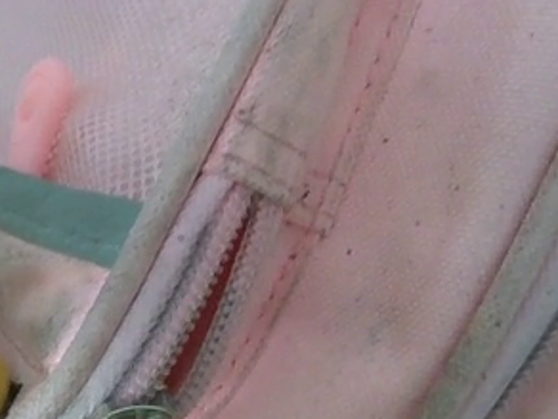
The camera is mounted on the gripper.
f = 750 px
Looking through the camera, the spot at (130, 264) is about 9 centimeters away.
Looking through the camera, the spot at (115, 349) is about 9 centimeters away.
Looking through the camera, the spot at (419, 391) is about 11 centimeters away.
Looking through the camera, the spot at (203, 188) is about 9 centimeters away.
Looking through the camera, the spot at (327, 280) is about 11 centimeters away.
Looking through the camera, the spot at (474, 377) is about 10 centimeters away.
